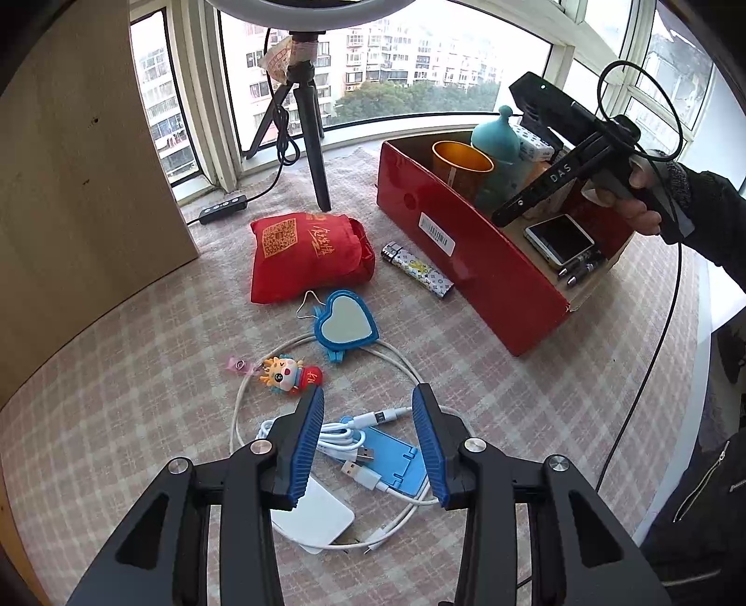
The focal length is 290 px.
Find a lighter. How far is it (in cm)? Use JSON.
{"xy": [417, 271], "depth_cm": 28.0}
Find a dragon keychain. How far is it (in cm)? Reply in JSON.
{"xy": [287, 373], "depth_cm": 21.1}
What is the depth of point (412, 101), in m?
0.46
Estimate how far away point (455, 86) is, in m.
0.46
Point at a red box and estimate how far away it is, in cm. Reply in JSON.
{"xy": [471, 261], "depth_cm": 24.4}
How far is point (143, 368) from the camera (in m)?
0.22
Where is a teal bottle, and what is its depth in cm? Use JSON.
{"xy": [497, 140], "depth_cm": 27.0}
